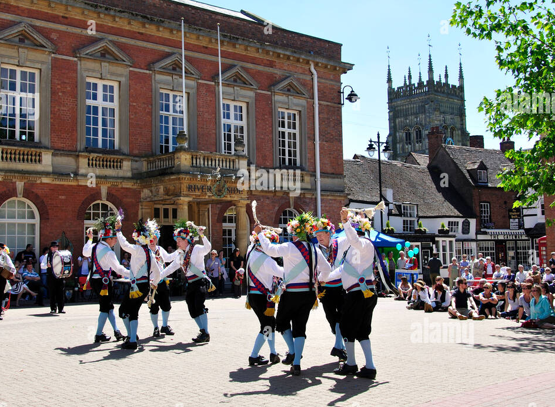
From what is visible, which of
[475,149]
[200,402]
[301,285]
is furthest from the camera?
[475,149]

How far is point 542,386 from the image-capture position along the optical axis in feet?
26.2

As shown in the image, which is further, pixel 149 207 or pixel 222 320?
pixel 149 207

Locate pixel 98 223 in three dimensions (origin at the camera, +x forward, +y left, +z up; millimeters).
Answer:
(12574, 3565, -392)

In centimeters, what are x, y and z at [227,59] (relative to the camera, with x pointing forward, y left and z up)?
(2865, 227, 649)

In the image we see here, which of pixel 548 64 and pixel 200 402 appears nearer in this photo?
pixel 200 402

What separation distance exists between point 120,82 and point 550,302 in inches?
694

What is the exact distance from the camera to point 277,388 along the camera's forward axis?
790 cm

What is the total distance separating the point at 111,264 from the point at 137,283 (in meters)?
0.64

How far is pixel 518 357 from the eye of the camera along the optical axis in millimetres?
10310

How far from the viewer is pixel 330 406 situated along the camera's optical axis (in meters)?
6.96

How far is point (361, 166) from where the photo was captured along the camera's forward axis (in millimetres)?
42385

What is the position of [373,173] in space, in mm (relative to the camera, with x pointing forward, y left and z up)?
(42392, -6405, 1978)

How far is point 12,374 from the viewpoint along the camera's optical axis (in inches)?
341

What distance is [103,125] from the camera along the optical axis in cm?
2479

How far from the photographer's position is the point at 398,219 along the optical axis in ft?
138

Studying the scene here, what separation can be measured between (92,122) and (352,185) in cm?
1908

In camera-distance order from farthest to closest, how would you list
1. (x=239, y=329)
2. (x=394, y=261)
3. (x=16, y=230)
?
(x=394, y=261) → (x=16, y=230) → (x=239, y=329)

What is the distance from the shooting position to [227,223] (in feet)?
92.3

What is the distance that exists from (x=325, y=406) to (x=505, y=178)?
1015 centimetres

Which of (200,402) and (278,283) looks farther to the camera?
(278,283)

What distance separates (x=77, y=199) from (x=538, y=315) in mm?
16266

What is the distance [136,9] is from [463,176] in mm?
30887
